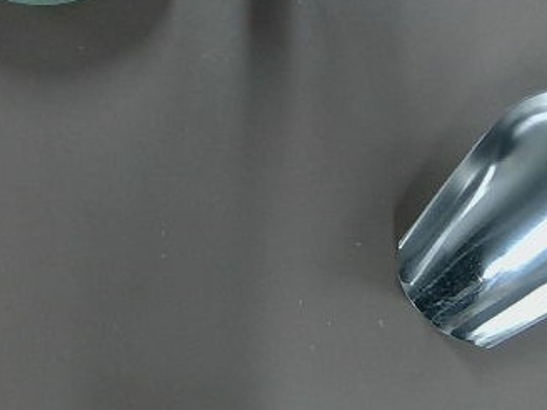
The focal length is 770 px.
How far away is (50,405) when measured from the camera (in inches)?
16.38

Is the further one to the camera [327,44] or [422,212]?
[327,44]

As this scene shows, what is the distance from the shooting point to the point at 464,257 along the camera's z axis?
39.5 centimetres

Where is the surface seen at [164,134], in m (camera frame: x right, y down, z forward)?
(-0.061, -0.040, 0.430)

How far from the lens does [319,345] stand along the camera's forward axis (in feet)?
1.36

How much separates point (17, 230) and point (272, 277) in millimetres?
141

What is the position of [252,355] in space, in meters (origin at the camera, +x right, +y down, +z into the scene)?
(-0.011, 0.079, 0.414)

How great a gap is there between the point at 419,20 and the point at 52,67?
0.689 feet

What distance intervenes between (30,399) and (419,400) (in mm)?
203

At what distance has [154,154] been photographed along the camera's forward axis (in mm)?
429

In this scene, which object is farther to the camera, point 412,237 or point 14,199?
point 14,199

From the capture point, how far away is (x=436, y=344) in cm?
41.0

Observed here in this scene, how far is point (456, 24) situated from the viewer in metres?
0.43

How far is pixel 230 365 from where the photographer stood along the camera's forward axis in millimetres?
414

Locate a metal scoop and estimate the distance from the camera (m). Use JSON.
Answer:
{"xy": [542, 212], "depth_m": 0.390}

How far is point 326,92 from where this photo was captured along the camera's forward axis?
16.88 inches

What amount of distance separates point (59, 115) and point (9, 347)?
0.13 metres
